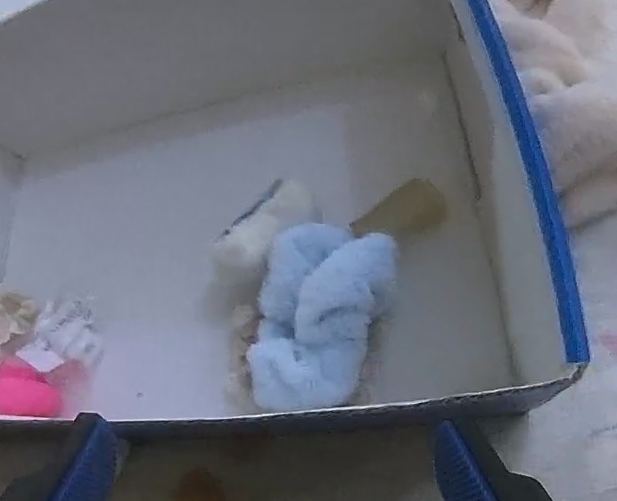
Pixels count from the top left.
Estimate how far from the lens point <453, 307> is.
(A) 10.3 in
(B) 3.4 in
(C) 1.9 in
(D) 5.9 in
A
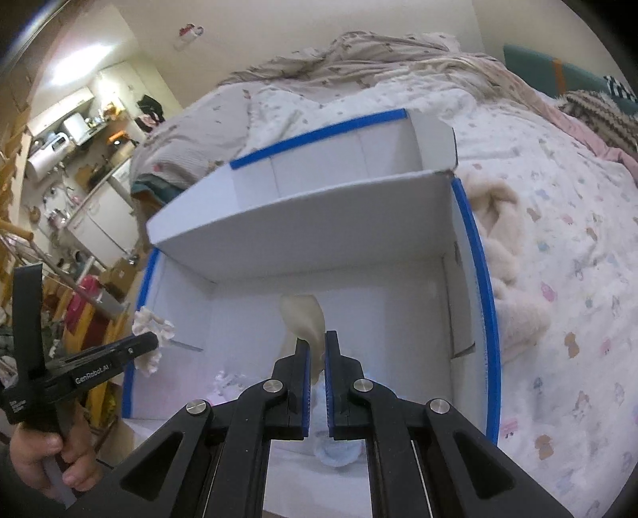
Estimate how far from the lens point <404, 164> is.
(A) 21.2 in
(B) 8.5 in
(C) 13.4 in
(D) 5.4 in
C
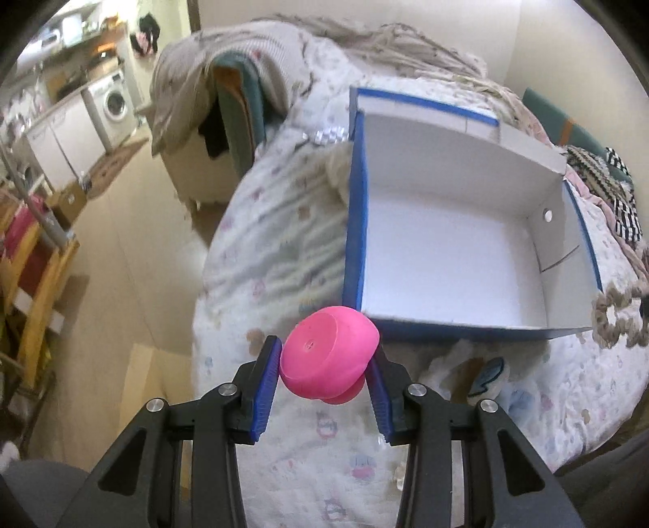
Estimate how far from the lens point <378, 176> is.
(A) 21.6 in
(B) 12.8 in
B
